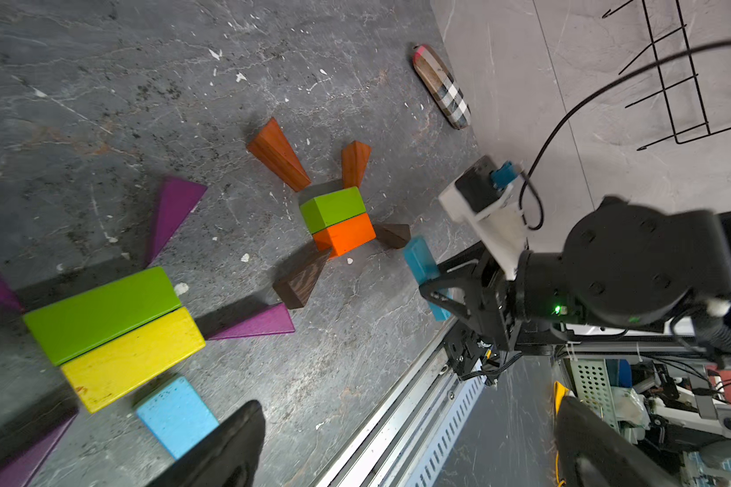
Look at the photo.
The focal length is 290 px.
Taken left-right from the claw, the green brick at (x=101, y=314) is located 17.6 centimeters to the left.
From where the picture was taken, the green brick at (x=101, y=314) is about 16.8 centimeters away.
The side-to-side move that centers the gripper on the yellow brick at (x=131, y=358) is 16.4 centimeters to the left.
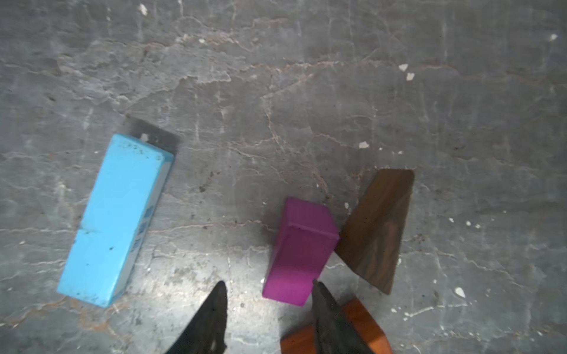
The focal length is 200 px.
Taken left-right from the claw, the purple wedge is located 1.4 centimeters to the right.
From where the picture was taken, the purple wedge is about 10.5 centimeters away.
